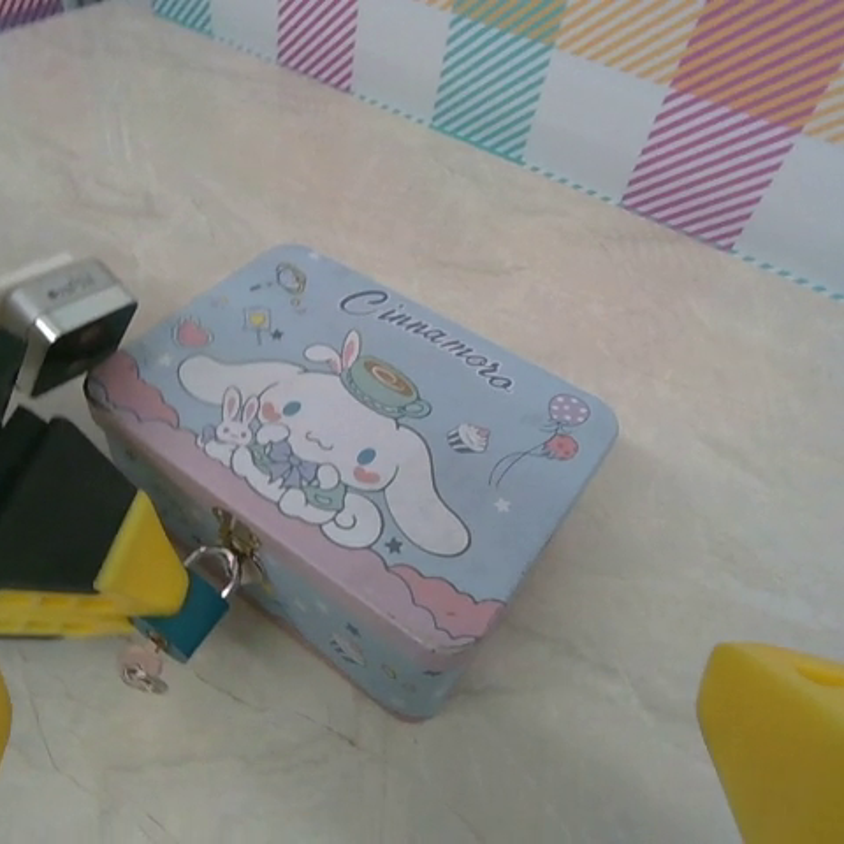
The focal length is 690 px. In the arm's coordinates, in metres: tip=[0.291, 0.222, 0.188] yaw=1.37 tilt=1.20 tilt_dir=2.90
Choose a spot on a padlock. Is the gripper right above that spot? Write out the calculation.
Padlock: at (181, 632)
Where the gripper would land: below the picture
Offset right in the picture ≈ -0.043 m
Offset up in the picture ≈ 0.065 m
Picture right, in the arm's axes = (cos(yaw), sin(yaw)) = (cos(1.37), sin(1.37)) = (0.199, 0.980)
Picture up, in the arm's axes = (-sin(yaw), cos(yaw)) = (-0.980, 0.199)
Move = offset right × picture right + offset up × picture up = -0.043 × (0.199, 0.980) + 0.065 × (-0.980, 0.199) = (-0.072, -0.029) m
Goal = tip + move = (0.291, 0.222) + (-0.072, -0.029) = (0.219, 0.193) m
Length of the move = √((-0.072)² + (-0.029)²) = 0.078 m
Lined up (within 0.02 m)? 0.078 ≥ 0.02, so no
